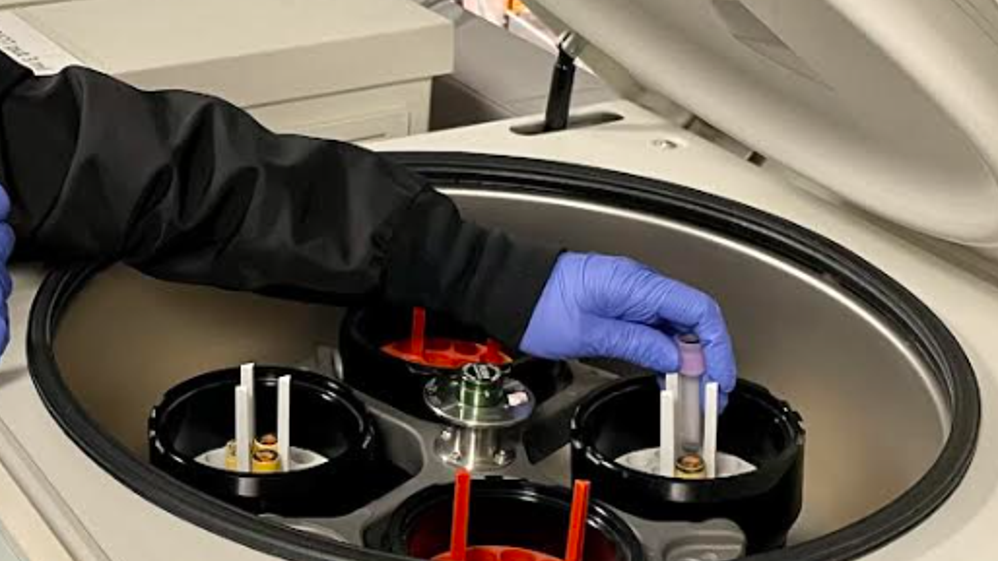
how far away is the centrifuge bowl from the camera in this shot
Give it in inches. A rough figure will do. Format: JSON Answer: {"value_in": 47}
